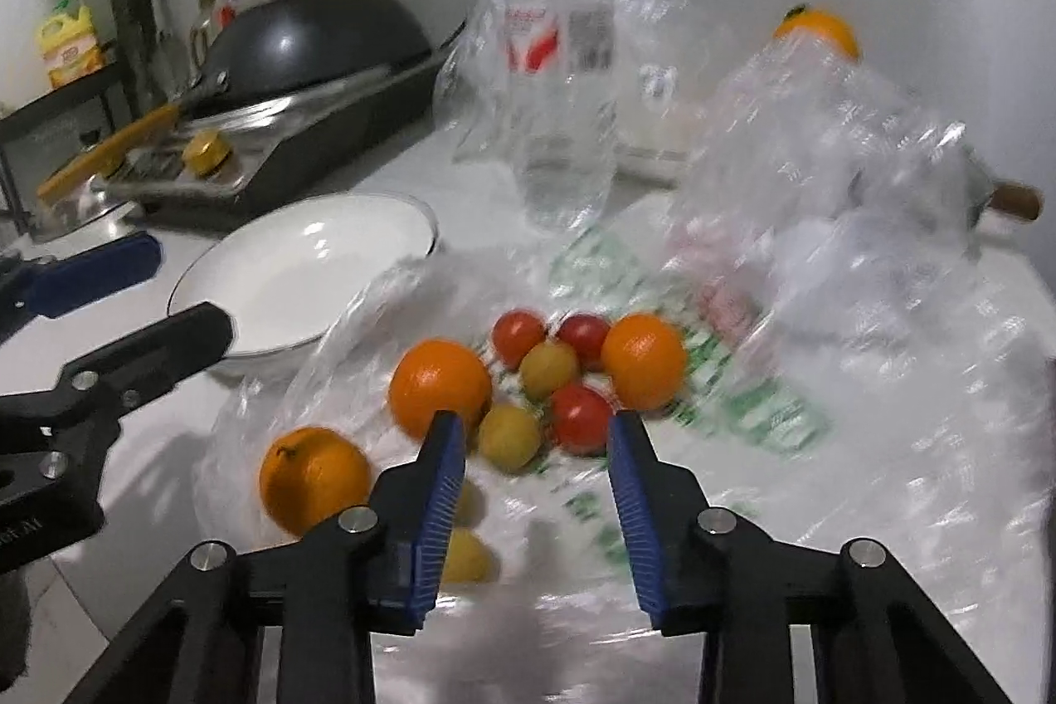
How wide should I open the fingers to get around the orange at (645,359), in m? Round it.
~0.03 metres.

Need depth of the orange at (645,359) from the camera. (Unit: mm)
~196 millimetres.

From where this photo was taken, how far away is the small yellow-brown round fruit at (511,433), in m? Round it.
~0.18 metres.

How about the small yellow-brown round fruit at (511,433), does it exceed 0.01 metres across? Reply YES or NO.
YES.

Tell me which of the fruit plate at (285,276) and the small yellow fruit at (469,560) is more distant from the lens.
The fruit plate.

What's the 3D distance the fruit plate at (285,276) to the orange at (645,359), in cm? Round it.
~24 centimetres.

